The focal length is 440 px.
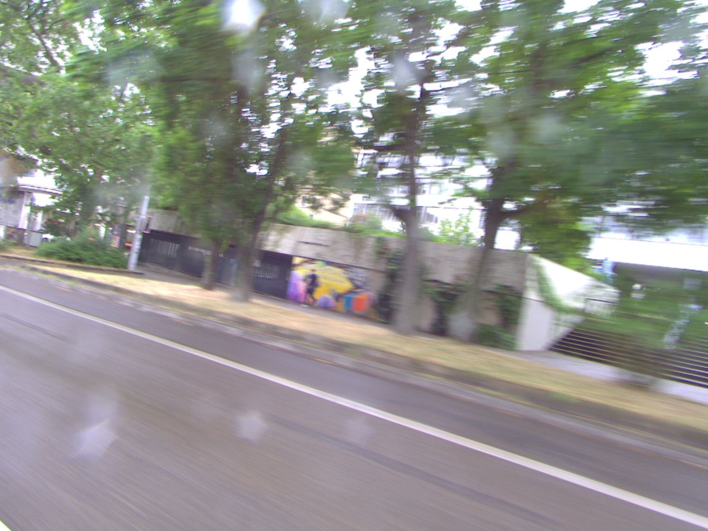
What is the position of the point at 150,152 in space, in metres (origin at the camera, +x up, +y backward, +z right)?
(5.04, -20.18, -9.46)

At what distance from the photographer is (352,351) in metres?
8.10

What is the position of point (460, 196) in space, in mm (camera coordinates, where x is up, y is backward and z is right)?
(2893, -19310, 4668)

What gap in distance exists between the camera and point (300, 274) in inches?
887

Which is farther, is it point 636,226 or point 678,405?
point 636,226

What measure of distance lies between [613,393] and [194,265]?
2909 cm

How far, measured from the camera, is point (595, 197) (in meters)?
8.49

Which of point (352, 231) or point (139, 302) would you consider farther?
point (352, 231)

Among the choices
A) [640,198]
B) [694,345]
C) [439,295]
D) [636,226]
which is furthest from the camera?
[439,295]

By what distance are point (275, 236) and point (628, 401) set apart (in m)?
19.9

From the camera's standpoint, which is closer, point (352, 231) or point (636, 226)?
point (636, 226)

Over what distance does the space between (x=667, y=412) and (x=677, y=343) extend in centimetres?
114

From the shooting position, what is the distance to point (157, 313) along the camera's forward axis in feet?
34.9

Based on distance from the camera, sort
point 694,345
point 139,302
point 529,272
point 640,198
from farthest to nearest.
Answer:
point 529,272, point 139,302, point 640,198, point 694,345

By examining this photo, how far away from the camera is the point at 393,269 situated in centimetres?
1873

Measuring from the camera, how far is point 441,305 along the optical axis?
56.7ft

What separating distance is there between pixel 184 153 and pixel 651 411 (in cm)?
1310

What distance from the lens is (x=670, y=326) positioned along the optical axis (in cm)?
665

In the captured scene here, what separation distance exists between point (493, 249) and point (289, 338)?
5085 mm

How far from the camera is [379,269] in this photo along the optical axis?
1957 centimetres

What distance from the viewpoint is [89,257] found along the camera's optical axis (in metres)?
22.4

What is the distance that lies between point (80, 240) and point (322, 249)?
1257 cm

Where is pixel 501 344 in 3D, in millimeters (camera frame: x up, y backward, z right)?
(-2703, -15517, 5207)
